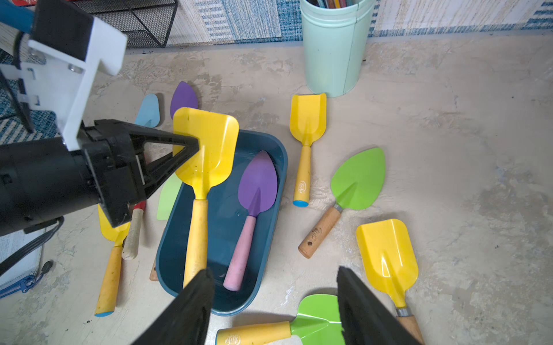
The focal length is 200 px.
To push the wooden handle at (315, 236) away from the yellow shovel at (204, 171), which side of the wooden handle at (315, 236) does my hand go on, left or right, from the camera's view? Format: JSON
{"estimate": "left"}
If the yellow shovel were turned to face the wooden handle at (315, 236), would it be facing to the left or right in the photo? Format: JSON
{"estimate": "right"}
